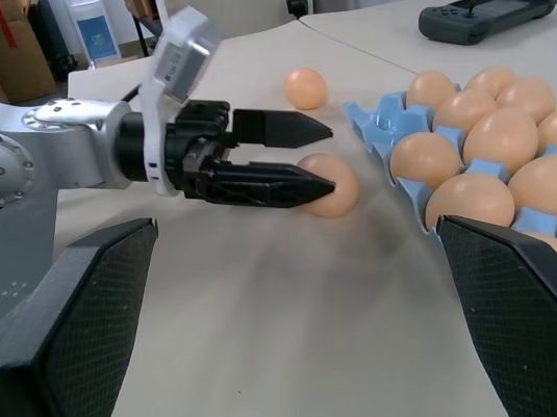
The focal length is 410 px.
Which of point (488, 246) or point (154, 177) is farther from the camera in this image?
point (154, 177)

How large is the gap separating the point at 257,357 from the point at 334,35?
58.3cm

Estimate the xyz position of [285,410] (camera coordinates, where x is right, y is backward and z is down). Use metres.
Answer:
(0.003, -0.180, 0.088)

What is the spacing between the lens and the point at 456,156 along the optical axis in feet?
0.804

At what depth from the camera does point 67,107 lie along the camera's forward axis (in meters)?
0.272

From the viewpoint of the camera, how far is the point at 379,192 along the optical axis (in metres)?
0.298

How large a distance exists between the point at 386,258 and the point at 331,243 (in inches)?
1.41

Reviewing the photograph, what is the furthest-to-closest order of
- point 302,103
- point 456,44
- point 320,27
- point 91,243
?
1. point 320,27
2. point 456,44
3. point 302,103
4. point 91,243

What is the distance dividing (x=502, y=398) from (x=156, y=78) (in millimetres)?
228

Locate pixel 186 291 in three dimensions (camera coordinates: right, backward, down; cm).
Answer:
(-5.5, -24.8, 5.0)

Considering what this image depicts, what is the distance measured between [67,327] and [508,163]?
0.800 feet

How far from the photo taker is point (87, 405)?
0.067m

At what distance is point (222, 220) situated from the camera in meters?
0.299

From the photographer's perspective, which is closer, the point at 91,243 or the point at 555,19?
the point at 91,243

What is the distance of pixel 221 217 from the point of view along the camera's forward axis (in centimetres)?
30.2

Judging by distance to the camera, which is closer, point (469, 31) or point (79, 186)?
point (79, 186)

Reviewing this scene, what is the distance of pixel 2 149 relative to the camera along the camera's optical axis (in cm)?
24.6

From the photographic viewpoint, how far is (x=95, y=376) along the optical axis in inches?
2.73

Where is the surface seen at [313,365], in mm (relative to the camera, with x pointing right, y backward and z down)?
(17, -196, 74)

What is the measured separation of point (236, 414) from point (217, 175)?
13.7 centimetres

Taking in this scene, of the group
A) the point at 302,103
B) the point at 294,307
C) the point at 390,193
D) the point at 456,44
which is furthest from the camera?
the point at 456,44

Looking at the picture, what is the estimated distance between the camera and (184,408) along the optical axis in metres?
0.189

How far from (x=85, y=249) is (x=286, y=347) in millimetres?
150
